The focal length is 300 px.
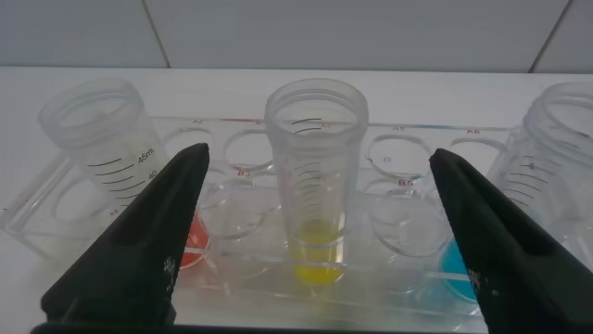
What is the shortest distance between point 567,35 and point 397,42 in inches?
6.07

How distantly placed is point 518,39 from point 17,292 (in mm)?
453

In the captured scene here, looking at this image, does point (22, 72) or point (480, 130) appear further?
point (22, 72)

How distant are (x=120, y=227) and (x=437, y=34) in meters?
0.321

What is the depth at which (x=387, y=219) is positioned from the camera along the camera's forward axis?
189 millimetres

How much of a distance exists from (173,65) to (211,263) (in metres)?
0.264

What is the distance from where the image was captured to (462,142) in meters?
0.247

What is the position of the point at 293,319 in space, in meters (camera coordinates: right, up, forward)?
(-0.001, -0.081, 0.163)

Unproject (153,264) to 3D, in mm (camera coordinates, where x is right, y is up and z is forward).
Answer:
(-36, -24, 77)

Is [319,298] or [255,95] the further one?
[255,95]

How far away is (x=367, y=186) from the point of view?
0.221m

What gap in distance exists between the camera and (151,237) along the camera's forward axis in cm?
7.7

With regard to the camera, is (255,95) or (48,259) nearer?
(48,259)

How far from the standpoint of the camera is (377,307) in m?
0.162

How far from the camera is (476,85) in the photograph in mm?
301

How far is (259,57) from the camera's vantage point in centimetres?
33.3

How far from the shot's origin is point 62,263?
19.9 centimetres
